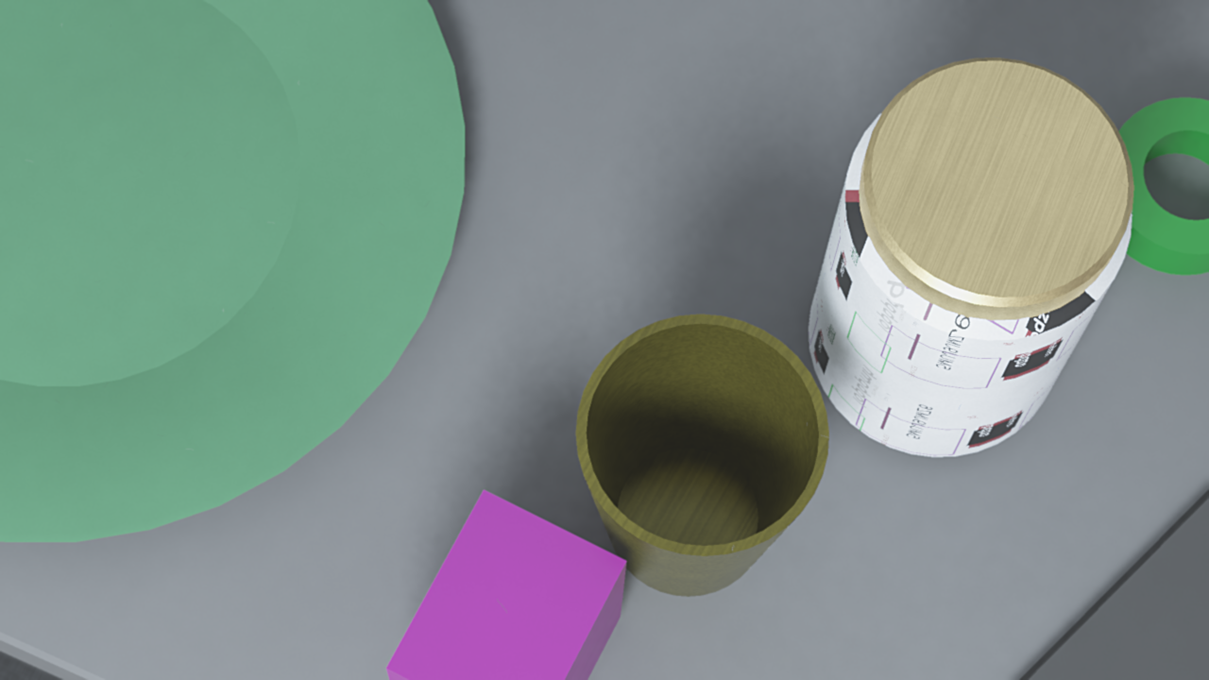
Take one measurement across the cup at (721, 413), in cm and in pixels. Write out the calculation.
Actual span ≈ 7.5 cm
Endpoints: (609, 535), (785, 345)
Span in the image = sqrt((785 - 609)^2 + (535 - 345)^2) = 259 px
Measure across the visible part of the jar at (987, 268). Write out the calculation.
Actual span ≈ 7.9 cm
Endpoints: (844, 187), (1086, 324)
Span in the image = sqrt((1086 - 844)^2 + (324 - 187)^2) = 278 px
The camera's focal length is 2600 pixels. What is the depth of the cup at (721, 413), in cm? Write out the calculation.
Depth = focal length * actual span / span in the image = 2600 * 7.5 / 259 = 75.3 cm
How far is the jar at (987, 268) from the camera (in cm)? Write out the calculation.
Depth = focal length * actual span / span in the image = 2600 * 7.9 / 278 = 73.9 cm
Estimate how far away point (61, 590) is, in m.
0.814
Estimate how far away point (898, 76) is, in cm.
87.9
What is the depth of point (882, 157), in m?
0.720
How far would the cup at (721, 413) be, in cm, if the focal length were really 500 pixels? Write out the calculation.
Depth = focal length * actual span / span in the image = 500 * 7.5 / 259 = 14.5 cm
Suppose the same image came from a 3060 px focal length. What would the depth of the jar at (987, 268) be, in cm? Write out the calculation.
Depth = focal length * actual span / span in the image = 3060 * 7.9 / 278 = 87.0 cm
